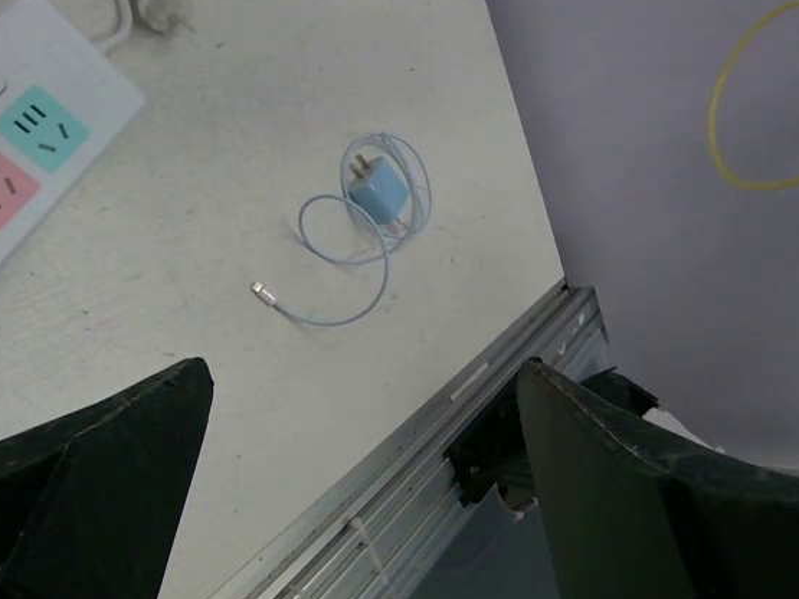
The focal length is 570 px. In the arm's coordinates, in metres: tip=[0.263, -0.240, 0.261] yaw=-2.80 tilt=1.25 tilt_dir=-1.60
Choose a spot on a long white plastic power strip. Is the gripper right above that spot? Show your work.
Long white plastic power strip: pixel (29, 102)
Spot straight below the gripper: (54, 399)
Offset right in the picture ≈ -0.040 m
Offset up in the picture ≈ 0.149 m
Picture right, in the arm's axes = (cos(yaw), sin(yaw)) = (cos(-2.80), sin(-2.80)) = (-0.942, -0.335)
Picture up, in the arm's axes = (-sin(yaw), cos(yaw)) = (0.335, -0.942)
Move = offset right × picture right + offset up × picture up = -0.040 × (-0.942, -0.335) + 0.149 × (0.335, -0.942) = (0.088, -0.127) m
Target = tip + move = (0.263, -0.240) + (0.088, -0.127) = (0.351, -0.367) m
Distance to move = √(0.088² + (-0.127)²) = 0.155 m
Lined up (within 0.02 m)? 0.155 ≥ 0.02, so no
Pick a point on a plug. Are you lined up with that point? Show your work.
Plug: pixel (379, 190)
Spot straight below the gripper: (54, 399)
Offset right in the picture ≈ 0.220 m
Offset up in the picture ≈ 0.182 m
Picture right, in the arm's axes = (cos(yaw), sin(yaw)) = (cos(-2.80), sin(-2.80)) = (-0.942, -0.335)
Picture up, in the arm's axes = (-sin(yaw), cos(yaw)) = (0.335, -0.942)
Move = offset right × picture right + offset up × picture up = 0.220 × (-0.942, -0.335) + 0.182 × (0.335, -0.942) = (-0.146, -0.245) m
Target = tip + move = (0.263, -0.240) + (-0.146, -0.245) = (0.117, -0.485) m
Distance to move = √((-0.146)² + (-0.245)²) = 0.285 m
Lined up (within 0.02 m)? 0.285 ≥ 0.02, so no
